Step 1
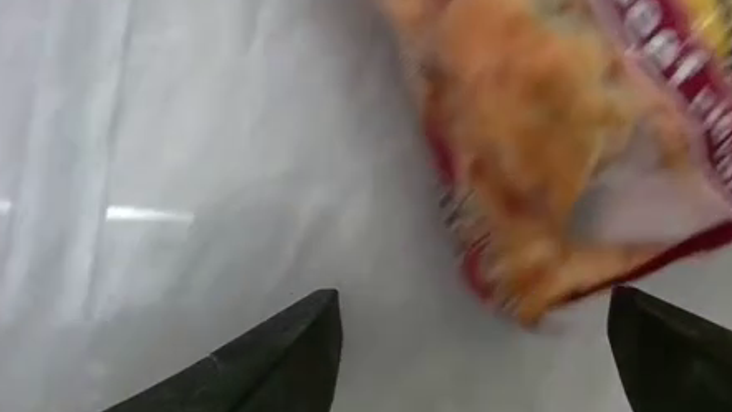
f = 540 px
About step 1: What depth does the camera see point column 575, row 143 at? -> 93 millimeters
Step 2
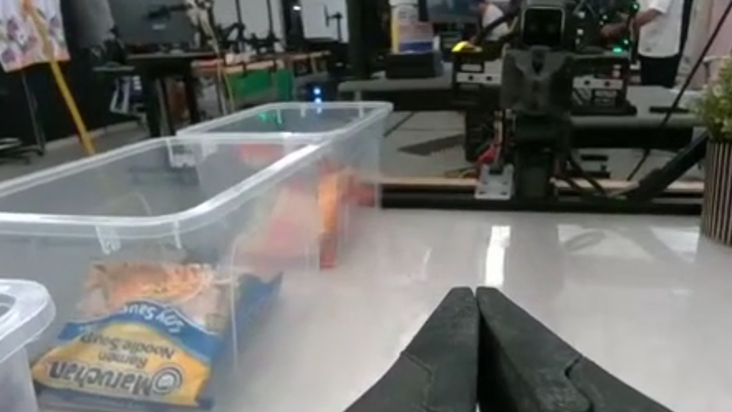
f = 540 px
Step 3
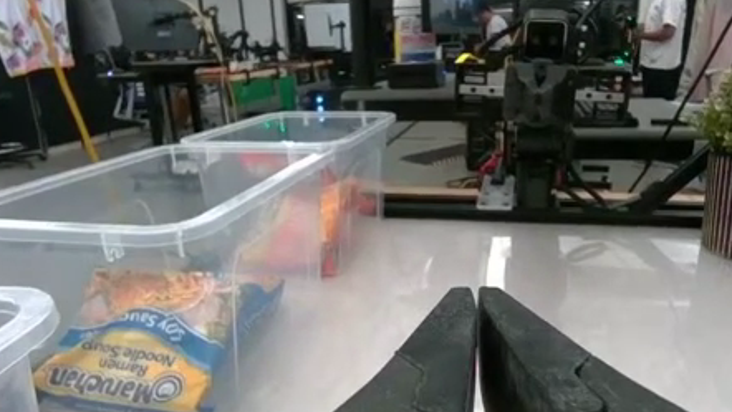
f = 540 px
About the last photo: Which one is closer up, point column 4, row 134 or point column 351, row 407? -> Point column 351, row 407
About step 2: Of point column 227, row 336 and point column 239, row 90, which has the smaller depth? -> Point column 227, row 336
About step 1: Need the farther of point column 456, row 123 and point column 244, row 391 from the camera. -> Point column 456, row 123
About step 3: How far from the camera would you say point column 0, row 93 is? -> 4250 millimeters
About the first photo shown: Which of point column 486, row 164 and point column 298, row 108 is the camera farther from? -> Point column 298, row 108
